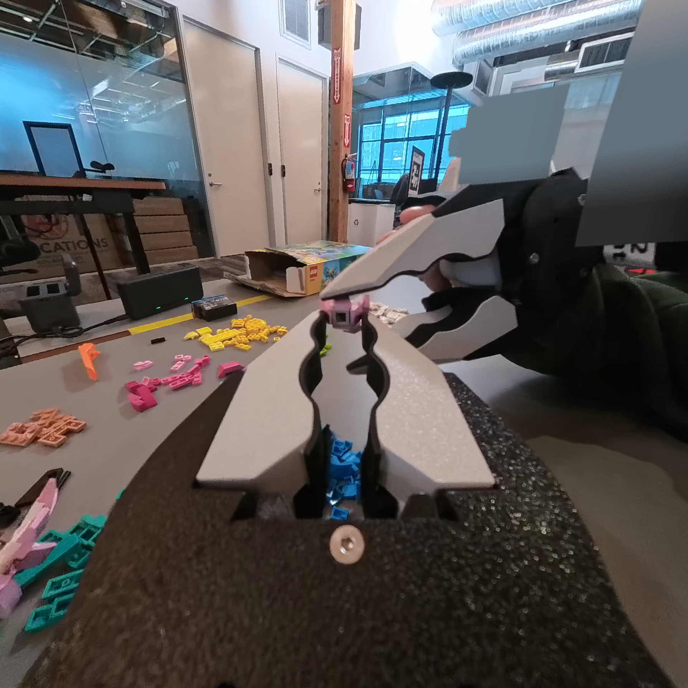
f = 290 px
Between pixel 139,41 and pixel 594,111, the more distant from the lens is pixel 594,111.
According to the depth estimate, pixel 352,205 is 15ft from the camera.
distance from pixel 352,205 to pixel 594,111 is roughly 13ft
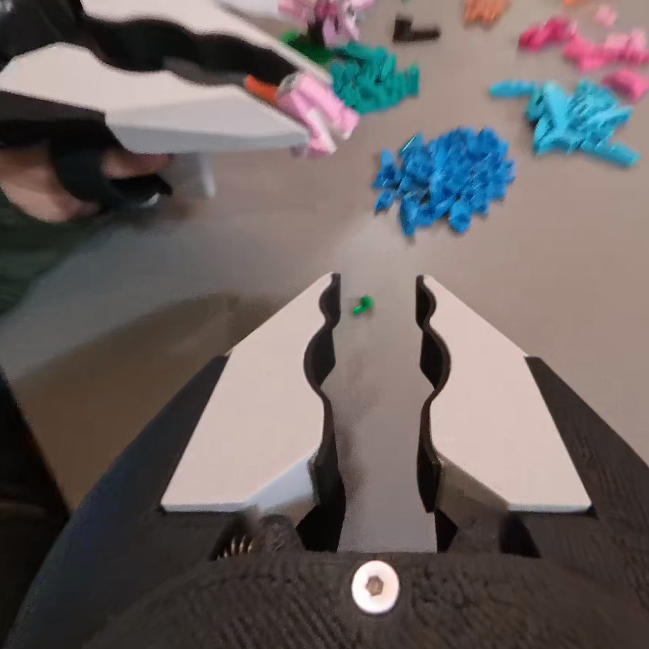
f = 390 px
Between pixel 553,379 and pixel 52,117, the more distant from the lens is pixel 52,117.
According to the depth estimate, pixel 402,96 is 1ft from the camera.
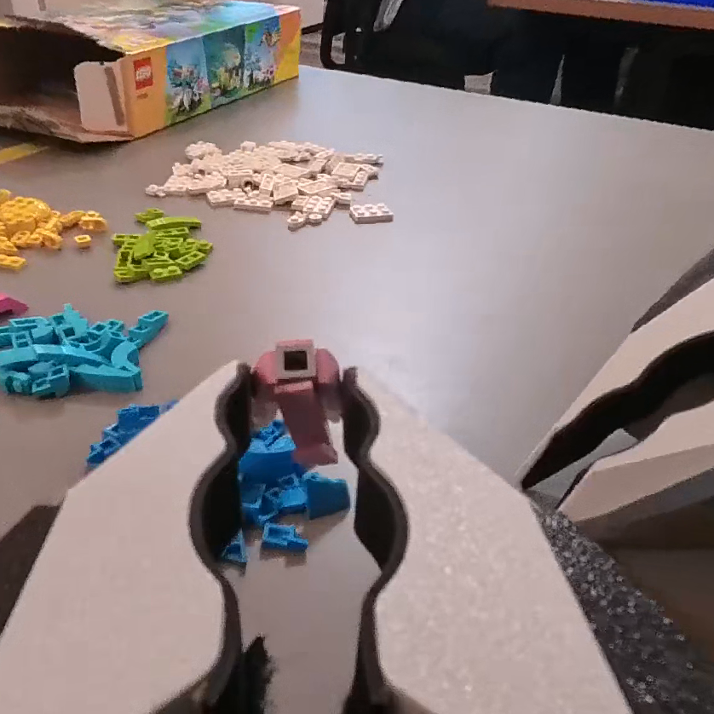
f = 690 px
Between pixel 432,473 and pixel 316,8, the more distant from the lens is pixel 316,8.
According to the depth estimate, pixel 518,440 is 1ft from the camera.
